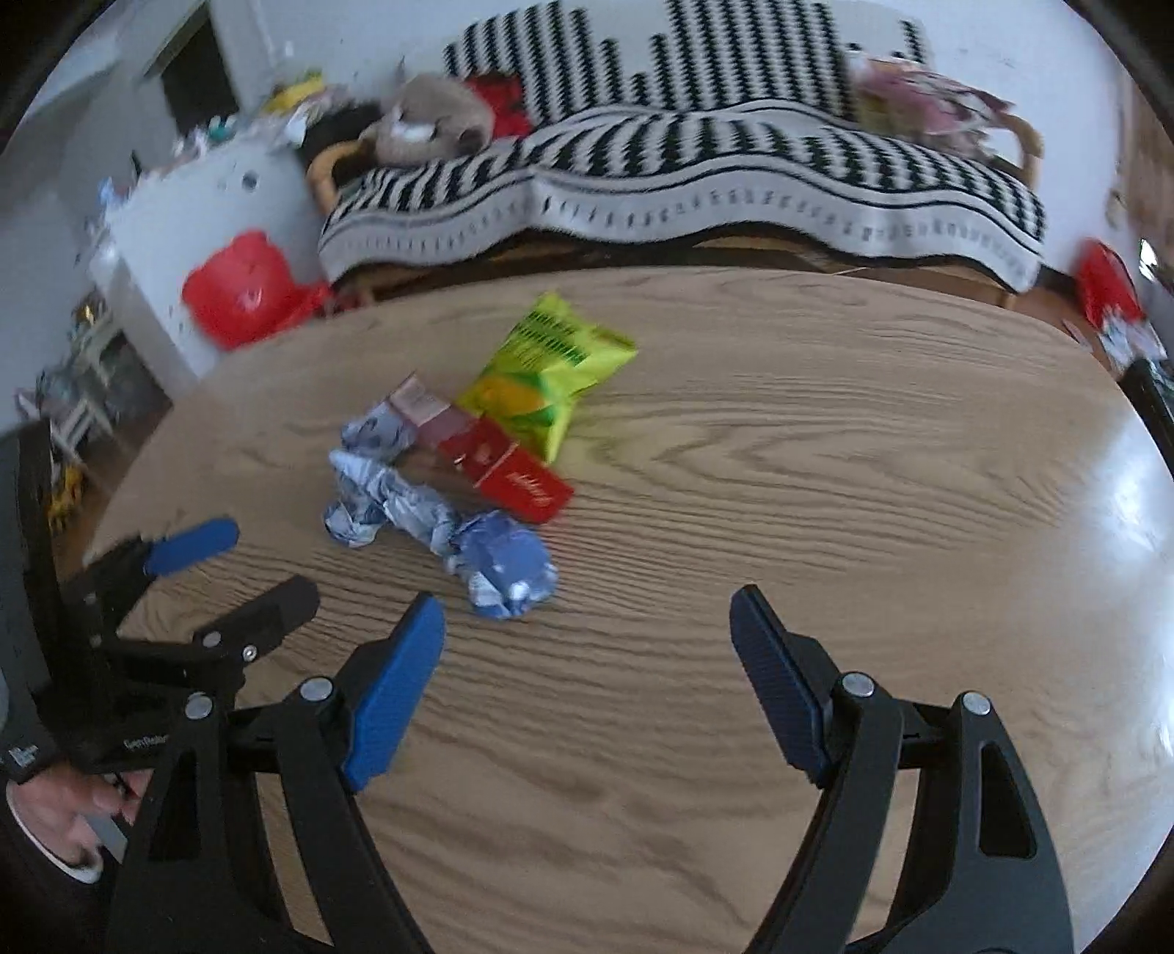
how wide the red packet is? Roughly 2.3 cm.
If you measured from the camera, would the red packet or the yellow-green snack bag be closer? Should be the red packet.
